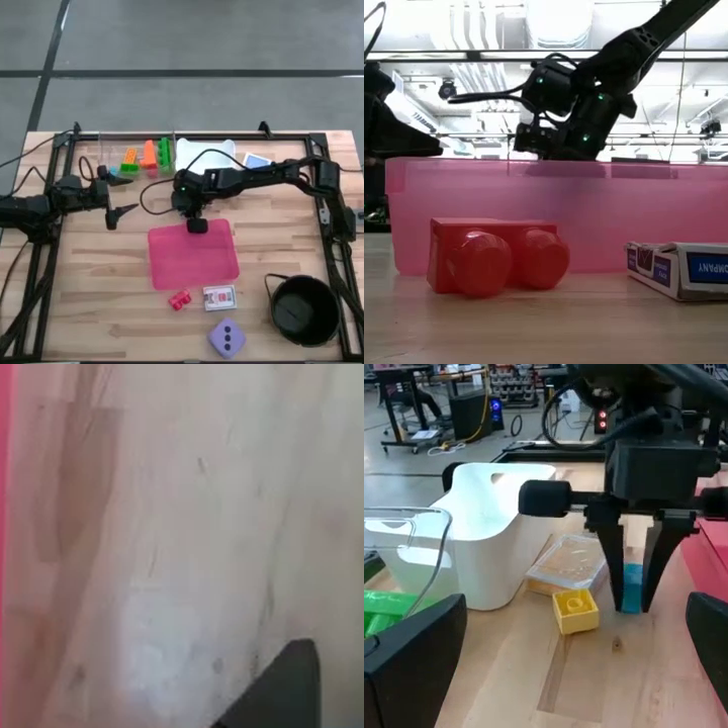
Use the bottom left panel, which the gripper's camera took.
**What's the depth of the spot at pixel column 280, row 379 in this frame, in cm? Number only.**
13.5

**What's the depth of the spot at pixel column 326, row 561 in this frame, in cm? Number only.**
12.8

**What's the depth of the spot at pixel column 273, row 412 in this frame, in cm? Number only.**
13.4

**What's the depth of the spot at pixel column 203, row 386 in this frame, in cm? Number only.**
13.7

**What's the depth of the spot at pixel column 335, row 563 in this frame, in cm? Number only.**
12.7

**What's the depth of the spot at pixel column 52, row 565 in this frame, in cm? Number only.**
13.6

